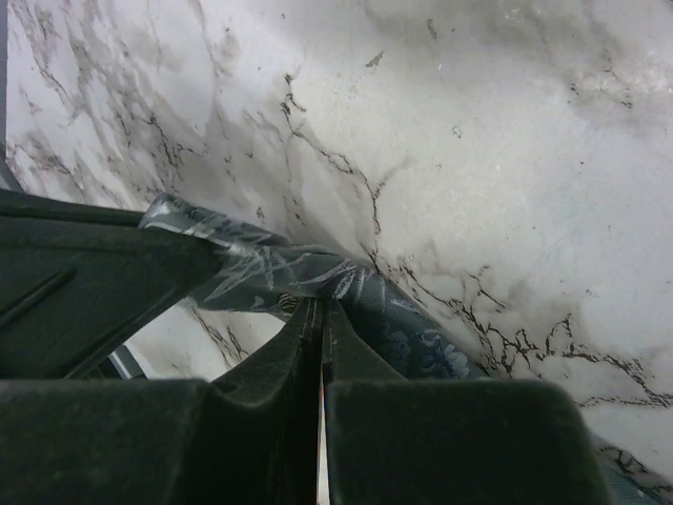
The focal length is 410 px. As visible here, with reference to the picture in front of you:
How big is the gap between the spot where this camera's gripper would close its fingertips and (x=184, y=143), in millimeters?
106

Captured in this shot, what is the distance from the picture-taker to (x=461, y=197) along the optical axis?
4.67 inches

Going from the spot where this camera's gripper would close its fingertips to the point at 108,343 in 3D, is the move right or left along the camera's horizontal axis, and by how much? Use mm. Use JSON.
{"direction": "left", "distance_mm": 58}

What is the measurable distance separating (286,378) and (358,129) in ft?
0.284

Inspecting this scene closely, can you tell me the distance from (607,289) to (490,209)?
3.5 centimetres

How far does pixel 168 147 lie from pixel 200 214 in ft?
0.338

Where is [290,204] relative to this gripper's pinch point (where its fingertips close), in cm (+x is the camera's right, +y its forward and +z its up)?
(-1.3, 1.0, 3.9)

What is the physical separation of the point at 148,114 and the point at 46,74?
119mm

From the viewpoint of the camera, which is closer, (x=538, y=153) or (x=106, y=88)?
(x=538, y=153)

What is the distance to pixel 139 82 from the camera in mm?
202

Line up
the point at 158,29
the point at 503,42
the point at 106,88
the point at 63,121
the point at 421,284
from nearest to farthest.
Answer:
the point at 503,42, the point at 421,284, the point at 158,29, the point at 106,88, the point at 63,121

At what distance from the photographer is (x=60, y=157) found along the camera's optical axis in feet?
0.910

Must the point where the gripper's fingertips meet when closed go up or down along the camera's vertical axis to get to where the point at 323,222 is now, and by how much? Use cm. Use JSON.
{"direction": "up", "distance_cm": 3.2}

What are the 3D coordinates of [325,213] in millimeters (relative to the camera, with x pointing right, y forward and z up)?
(-5, 150, 15)

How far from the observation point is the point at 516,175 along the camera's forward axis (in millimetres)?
108

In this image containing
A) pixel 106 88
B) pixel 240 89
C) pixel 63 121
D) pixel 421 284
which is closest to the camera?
pixel 421 284

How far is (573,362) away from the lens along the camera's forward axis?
0.360ft

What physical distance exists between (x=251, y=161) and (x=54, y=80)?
186 millimetres

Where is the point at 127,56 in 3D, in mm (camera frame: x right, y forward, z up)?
(-106, 203, 99)

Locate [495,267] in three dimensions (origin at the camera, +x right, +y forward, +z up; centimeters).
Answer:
(4.4, 11.7, -0.3)

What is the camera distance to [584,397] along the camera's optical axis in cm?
11.0

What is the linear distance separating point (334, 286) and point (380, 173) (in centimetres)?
4.1

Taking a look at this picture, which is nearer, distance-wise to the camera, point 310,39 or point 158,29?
point 310,39

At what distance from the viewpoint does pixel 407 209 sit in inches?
5.11

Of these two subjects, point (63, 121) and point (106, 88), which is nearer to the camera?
point (106, 88)

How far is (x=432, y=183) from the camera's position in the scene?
123 millimetres

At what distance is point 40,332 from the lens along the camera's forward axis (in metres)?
0.107
